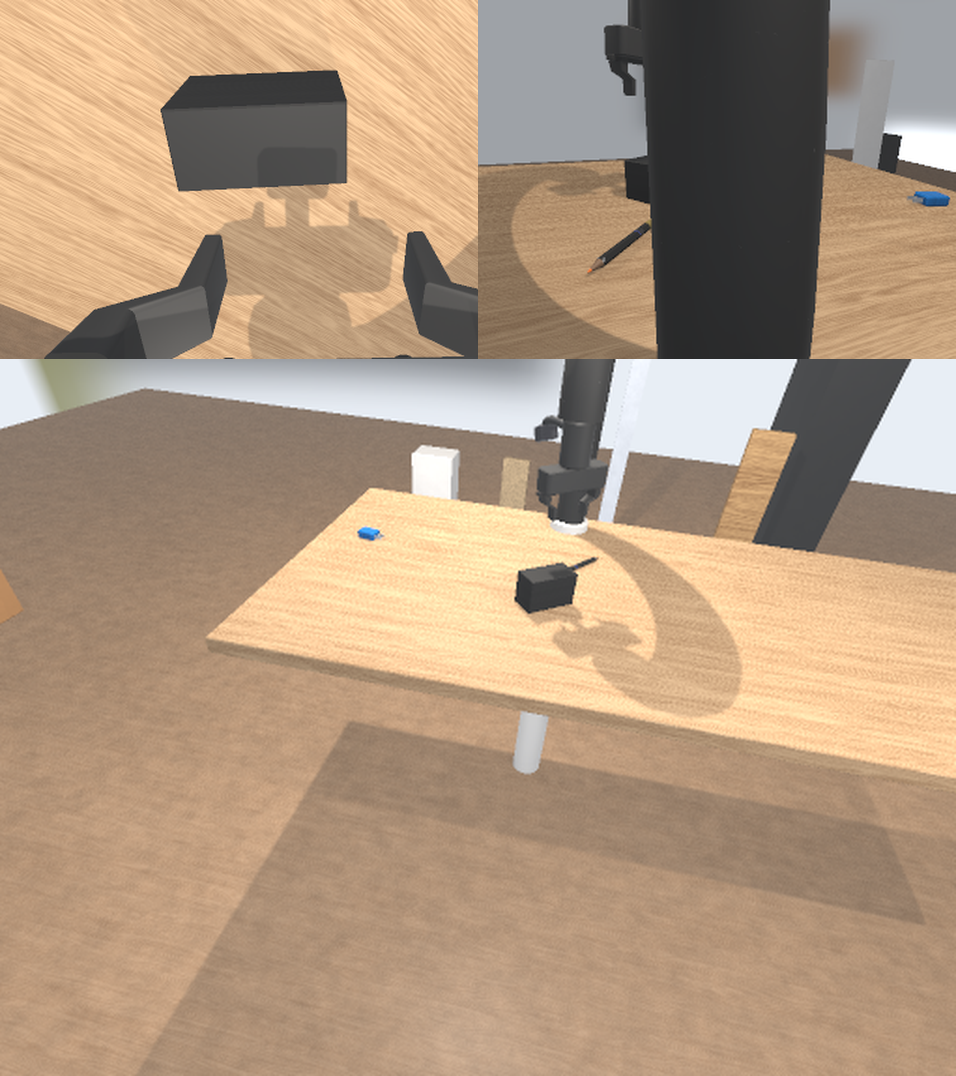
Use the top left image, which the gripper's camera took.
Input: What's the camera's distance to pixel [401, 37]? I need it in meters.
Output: 0.227 m
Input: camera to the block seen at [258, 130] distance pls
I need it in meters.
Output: 0.209 m
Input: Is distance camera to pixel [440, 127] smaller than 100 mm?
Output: nope
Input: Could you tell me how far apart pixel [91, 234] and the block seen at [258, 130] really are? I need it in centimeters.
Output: 19.8 cm
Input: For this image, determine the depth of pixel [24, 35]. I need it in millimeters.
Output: 267 mm
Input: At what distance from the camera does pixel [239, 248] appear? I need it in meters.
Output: 0.338 m
